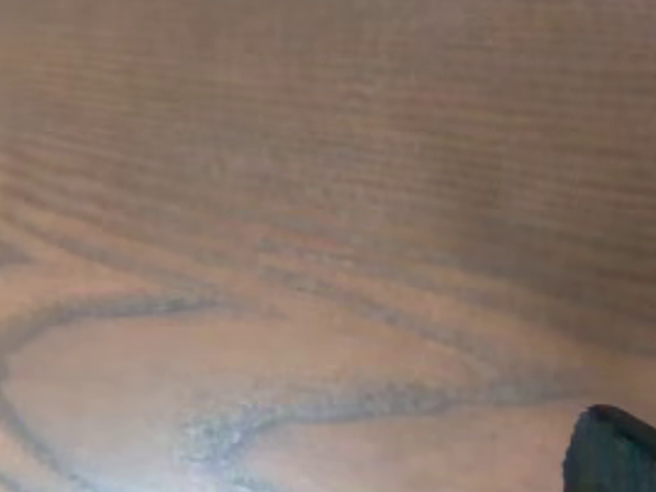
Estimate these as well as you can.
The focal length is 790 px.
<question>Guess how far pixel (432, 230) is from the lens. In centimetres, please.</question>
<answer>Close to 25.8 cm.</answer>
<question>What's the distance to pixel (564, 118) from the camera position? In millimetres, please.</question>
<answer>About 259 mm.</answer>
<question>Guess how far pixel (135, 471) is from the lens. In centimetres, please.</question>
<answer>Maybe 25.8 cm.</answer>
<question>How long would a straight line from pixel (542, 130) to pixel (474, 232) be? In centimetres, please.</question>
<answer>Estimated: 3.9 cm.</answer>
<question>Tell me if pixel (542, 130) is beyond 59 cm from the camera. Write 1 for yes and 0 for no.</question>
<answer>0</answer>
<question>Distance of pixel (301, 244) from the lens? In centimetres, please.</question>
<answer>That's 26.7 cm.</answer>
